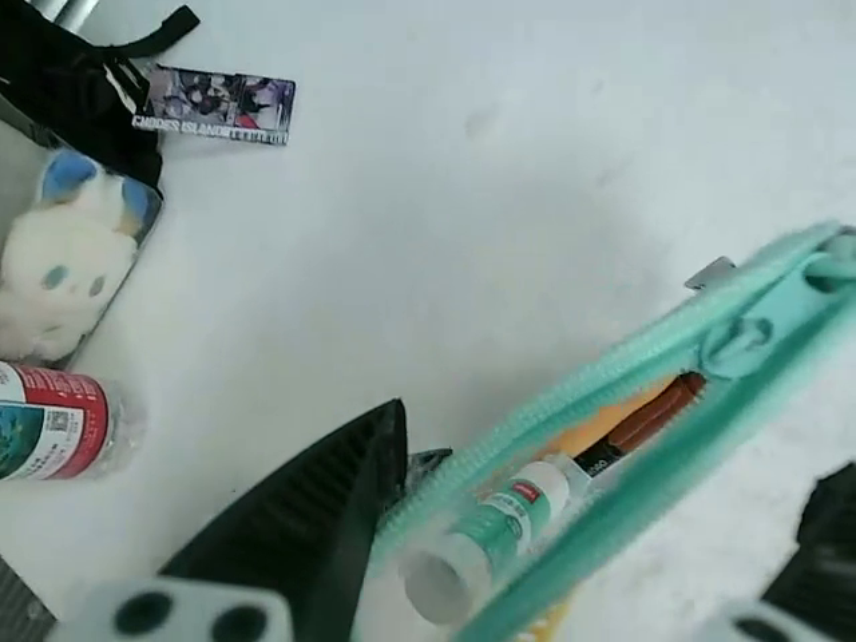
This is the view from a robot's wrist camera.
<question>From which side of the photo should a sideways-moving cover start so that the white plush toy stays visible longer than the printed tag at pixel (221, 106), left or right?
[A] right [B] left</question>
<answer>A</answer>
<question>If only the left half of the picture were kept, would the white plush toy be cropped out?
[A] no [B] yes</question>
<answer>A</answer>
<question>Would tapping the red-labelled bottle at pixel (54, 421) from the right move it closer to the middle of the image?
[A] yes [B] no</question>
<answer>B</answer>
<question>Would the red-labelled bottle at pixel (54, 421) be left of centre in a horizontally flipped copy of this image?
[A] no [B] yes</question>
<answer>A</answer>
